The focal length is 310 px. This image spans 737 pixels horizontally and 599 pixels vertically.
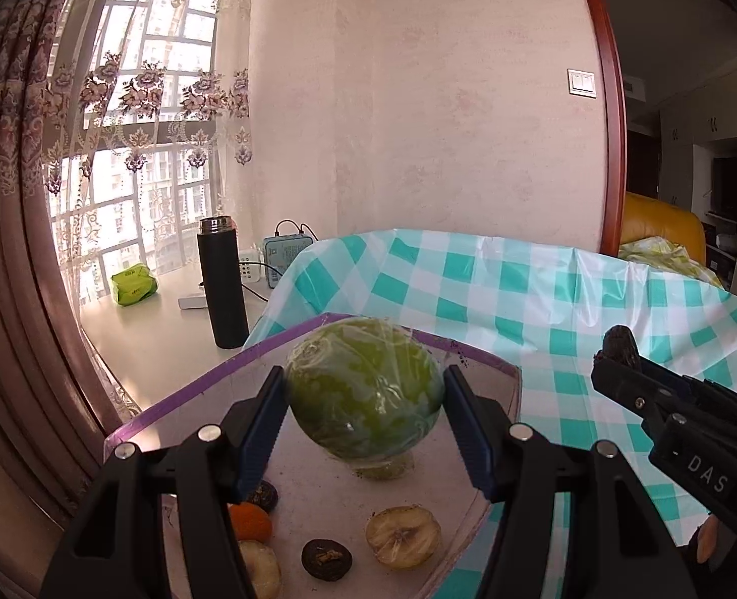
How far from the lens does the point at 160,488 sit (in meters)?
0.058

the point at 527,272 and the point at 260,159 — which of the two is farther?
the point at 260,159

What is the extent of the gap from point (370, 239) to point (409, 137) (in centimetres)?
60.3

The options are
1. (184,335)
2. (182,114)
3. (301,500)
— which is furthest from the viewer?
(182,114)

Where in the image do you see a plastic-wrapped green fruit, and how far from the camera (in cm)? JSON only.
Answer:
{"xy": [362, 386], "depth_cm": 9.4}

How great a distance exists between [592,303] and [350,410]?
1.961 feet

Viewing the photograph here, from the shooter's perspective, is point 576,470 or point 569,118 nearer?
point 576,470

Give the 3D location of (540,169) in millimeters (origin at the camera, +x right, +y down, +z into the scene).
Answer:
(518, -388, 775)

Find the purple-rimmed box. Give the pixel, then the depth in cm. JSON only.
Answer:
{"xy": [216, 376], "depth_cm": 27.6}

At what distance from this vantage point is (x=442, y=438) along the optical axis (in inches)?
13.05

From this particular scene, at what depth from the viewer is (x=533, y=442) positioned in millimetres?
70

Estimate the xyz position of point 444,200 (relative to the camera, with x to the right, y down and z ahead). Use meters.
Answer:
(0.249, -0.324, 0.962)

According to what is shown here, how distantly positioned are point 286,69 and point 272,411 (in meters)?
1.059

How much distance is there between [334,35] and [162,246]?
3.200ft

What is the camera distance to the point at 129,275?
67.0cm

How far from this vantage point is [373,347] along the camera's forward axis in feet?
0.336

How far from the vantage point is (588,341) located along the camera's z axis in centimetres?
47.8

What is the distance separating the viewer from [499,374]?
283 mm

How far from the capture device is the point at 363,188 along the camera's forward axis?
1000 mm
